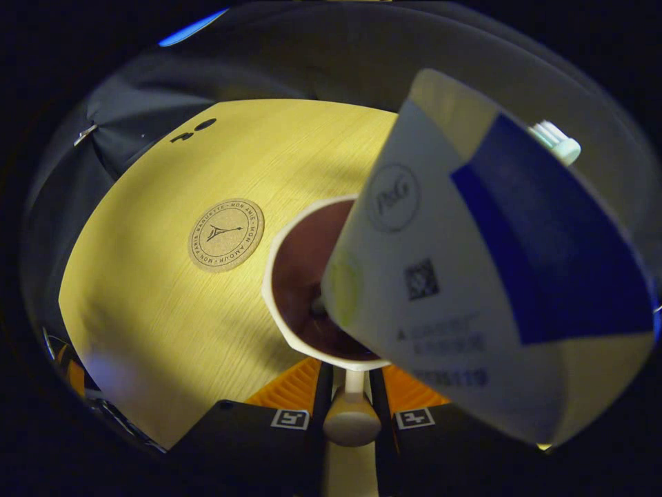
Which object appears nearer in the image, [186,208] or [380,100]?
[186,208]

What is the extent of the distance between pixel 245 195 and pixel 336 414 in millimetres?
243

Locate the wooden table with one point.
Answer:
(133, 290)

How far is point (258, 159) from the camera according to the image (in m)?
0.26

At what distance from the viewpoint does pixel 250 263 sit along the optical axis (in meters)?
0.19

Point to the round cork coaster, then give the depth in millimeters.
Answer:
(225,234), 211 millimeters

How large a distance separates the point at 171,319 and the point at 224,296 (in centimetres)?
7.5

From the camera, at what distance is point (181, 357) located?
0.502 feet

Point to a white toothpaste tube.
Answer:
(458, 275)

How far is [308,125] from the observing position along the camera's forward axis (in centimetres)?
29.5

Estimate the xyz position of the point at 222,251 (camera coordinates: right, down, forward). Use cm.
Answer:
(-10.8, 0.3, 20.2)

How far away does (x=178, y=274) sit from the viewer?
0.20 m

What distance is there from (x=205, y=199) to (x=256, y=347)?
0.664 feet

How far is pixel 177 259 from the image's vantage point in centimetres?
20.3

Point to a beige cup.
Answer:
(278, 252)

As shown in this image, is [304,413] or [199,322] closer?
[304,413]

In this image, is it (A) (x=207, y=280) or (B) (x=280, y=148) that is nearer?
(A) (x=207, y=280)

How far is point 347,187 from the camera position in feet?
0.74

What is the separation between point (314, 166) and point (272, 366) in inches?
9.30

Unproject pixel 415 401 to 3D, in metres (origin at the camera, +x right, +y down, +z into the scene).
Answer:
(0.033, 0.070, 0.064)

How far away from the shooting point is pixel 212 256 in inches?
7.89
